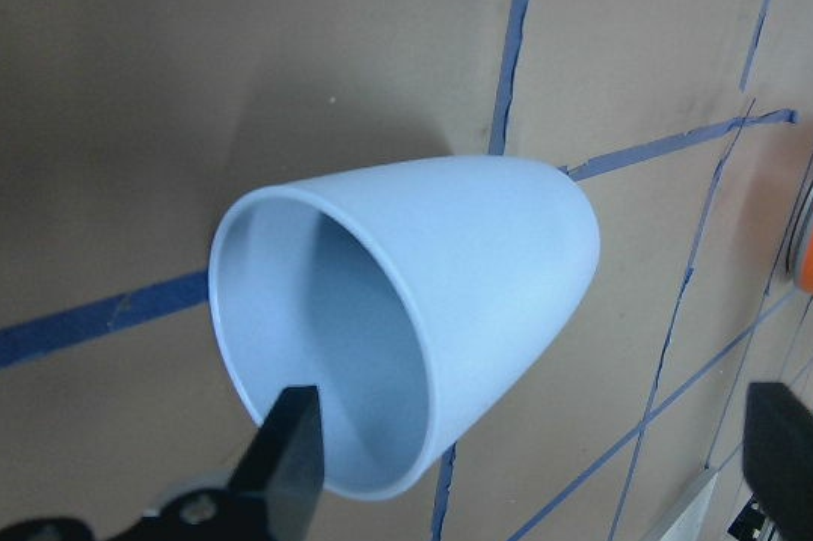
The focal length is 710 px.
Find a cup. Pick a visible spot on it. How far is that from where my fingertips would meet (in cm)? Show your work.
Where the fingertips would meet: pixel (532, 394), depth ≈ 15.9 cm
Cup: pixel (403, 287), depth ≈ 14.8 cm
Ahead = object depth - fingertip depth = 14.8 - 15.9 = -1.1 cm
Right of the fingertips ≈ -2.8 cm
Down from the fingertips ≈ -2.5 cm
Distance = √(ahead² + right² + down²) = √((-1.1)² + (-2.8)² + (-2.5)²) = 3.9 cm
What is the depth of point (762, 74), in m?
0.461
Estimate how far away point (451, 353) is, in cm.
15.4
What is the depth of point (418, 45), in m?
0.218
